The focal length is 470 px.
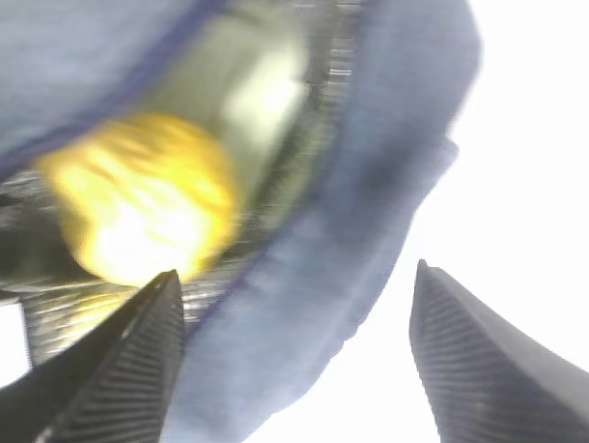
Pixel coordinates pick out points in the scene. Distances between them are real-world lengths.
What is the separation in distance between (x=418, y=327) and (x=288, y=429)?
0.231 metres

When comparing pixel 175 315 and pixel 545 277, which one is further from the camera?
pixel 545 277

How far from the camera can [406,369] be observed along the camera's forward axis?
0.302 m

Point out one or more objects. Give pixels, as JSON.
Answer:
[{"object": "pear", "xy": [135, 199]}]

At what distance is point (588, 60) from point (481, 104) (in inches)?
2.53

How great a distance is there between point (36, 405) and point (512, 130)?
0.921ft

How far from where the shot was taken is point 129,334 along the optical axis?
3.45 inches

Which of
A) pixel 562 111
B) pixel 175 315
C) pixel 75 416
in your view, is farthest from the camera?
pixel 562 111

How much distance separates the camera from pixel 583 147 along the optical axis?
27.5cm

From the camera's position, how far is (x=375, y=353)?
0.304 m

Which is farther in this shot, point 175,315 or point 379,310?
point 379,310

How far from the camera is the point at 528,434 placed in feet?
0.221

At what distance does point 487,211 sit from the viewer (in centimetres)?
28.7

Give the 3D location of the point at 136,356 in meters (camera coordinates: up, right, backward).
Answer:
(-0.025, -0.029, -0.090)

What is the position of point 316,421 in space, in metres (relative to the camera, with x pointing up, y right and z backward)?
(-0.128, 0.014, -0.313)

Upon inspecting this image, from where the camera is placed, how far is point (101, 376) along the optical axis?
0.075 metres

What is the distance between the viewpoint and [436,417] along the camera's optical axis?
0.107m

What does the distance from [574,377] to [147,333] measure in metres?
0.075
